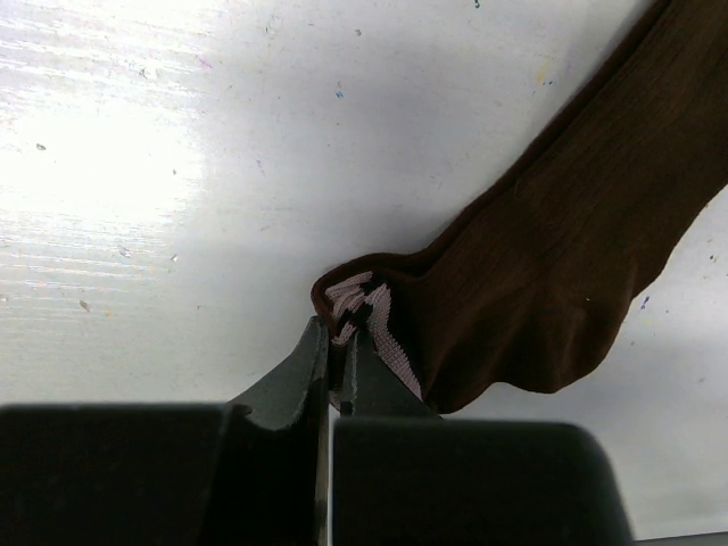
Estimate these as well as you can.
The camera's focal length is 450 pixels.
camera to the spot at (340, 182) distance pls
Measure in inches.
5.7
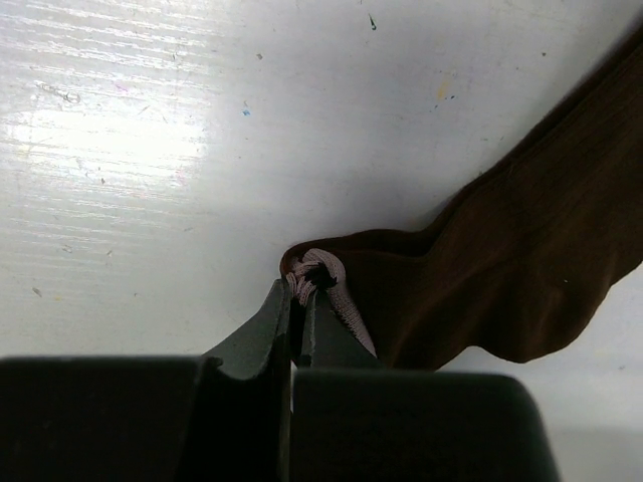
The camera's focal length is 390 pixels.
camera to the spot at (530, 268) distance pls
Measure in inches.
6.4
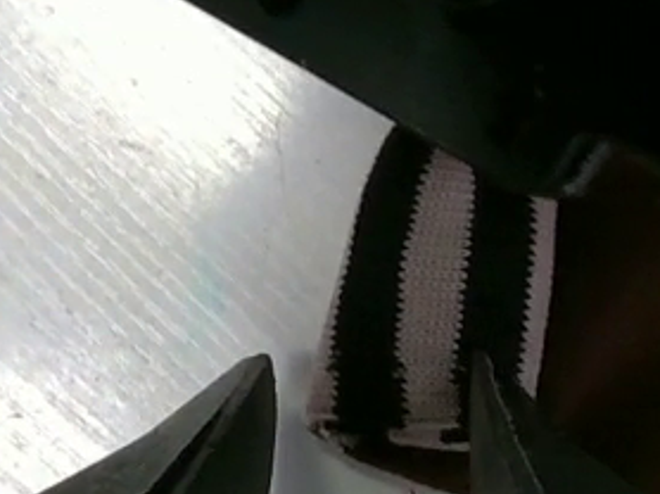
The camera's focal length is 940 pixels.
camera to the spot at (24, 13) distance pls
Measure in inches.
6.9
